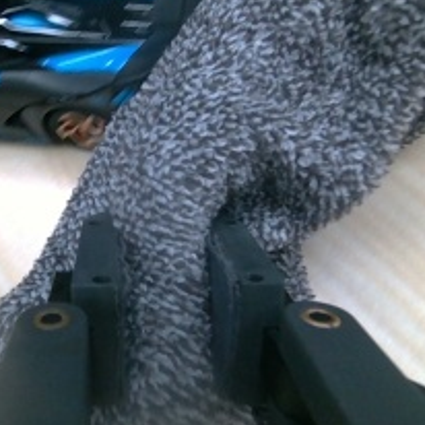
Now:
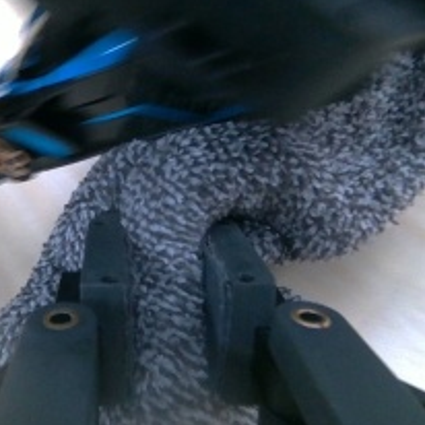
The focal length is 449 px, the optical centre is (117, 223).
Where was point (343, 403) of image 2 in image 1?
on the gripper
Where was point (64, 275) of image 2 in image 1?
on the gripper
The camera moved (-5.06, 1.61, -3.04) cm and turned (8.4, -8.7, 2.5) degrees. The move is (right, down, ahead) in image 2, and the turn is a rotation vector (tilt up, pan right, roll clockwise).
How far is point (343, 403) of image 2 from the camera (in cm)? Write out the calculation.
In image 1: it moves with the camera, so can't triangulate
Depth ≈ 5.3 cm
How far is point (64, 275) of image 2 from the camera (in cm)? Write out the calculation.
In image 1: it moves with the camera, so can't triangulate
Depth ≈ 9.2 cm
